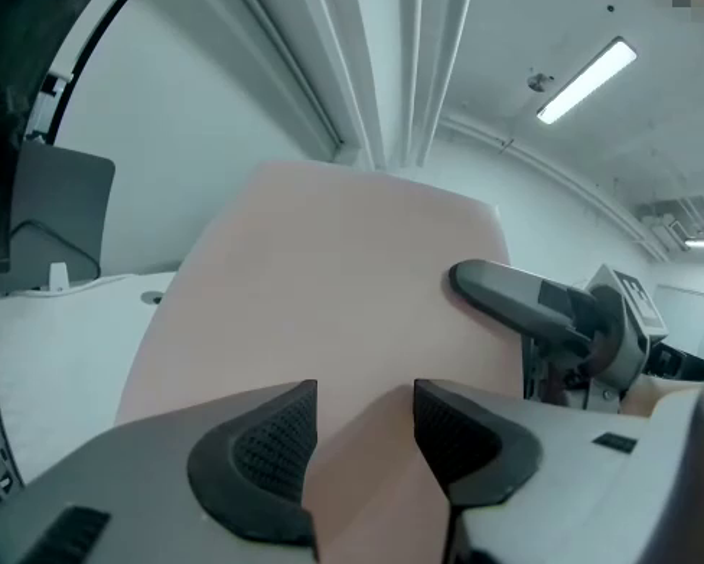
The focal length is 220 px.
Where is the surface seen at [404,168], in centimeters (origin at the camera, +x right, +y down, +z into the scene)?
(65.6, -144.9, 250.4)

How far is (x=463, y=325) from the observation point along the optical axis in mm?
126

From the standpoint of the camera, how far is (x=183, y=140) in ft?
1.900

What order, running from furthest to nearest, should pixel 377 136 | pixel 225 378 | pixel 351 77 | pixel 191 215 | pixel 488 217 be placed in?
pixel 377 136
pixel 351 77
pixel 191 215
pixel 488 217
pixel 225 378

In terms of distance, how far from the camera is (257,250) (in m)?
0.143

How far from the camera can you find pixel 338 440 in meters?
0.109

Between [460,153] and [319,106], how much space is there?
2108 mm

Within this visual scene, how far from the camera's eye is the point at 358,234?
0.146m

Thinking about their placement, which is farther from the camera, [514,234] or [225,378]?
[514,234]

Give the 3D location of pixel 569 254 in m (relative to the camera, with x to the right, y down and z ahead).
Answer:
(3.134, -0.375, 2.294)

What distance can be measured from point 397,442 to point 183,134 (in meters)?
0.977

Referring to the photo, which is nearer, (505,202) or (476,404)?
(476,404)

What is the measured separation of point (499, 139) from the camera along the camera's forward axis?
81.10 inches

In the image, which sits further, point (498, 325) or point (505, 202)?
point (505, 202)

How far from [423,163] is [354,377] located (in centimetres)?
246.5

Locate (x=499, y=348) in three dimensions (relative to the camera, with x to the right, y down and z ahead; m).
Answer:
(0.095, 0.044, 0.121)

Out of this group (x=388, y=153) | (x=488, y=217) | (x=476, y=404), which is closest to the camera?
(x=476, y=404)

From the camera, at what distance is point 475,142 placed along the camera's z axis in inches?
91.88

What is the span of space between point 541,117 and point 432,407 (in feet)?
9.135

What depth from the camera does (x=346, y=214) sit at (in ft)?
0.495

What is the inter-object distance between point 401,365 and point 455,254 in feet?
0.271

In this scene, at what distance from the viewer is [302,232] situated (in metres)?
0.147

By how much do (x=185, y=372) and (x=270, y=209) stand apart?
0.419ft
